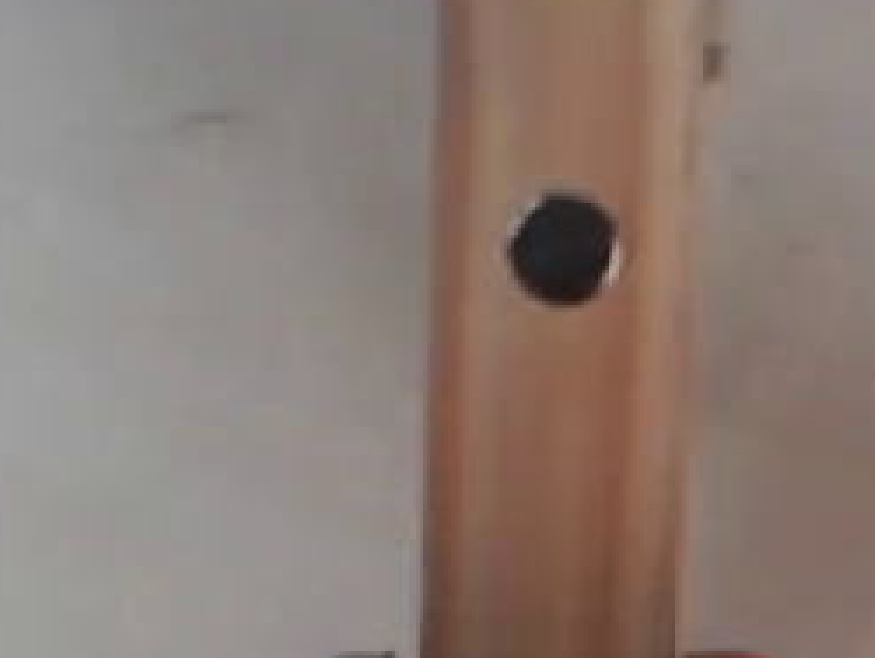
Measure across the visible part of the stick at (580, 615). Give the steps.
True size ≈ 1.5 cm
Edge pixels: (426, 609), (674, 620)
Size in the image = √((674 − 426)² + (620 − 609)²) = 248 px
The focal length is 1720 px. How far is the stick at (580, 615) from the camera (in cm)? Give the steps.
Depth = focal length × true size / size in the image = 1720 × 1.5 / 248 = 10.4 cm
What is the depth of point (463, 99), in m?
0.102
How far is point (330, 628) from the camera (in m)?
0.167
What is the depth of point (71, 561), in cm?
16.9
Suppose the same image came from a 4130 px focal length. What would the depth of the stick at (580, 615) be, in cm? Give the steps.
Depth = focal length × true size / size in the image = 4130 × 1.5 / 248 = 25.0 cm
